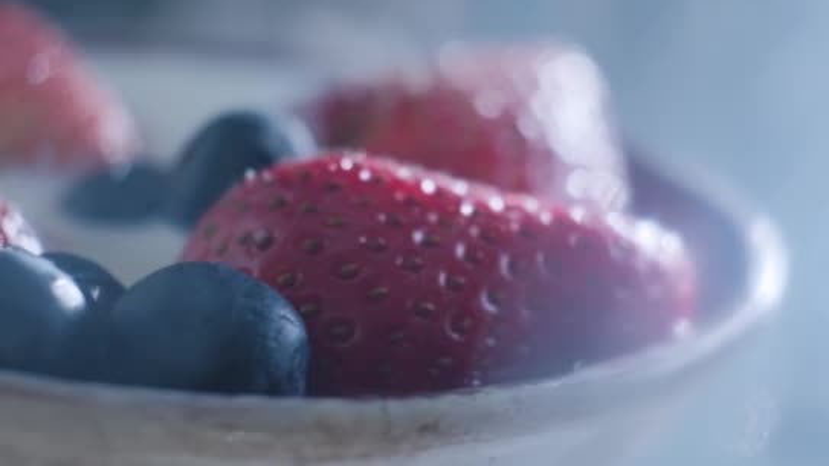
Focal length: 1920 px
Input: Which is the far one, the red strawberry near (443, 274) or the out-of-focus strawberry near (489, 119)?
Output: Farther: the out-of-focus strawberry
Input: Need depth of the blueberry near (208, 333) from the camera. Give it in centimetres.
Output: It's about 12.8cm away.
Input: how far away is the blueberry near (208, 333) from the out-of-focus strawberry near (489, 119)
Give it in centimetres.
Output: It comes to 6.7cm.
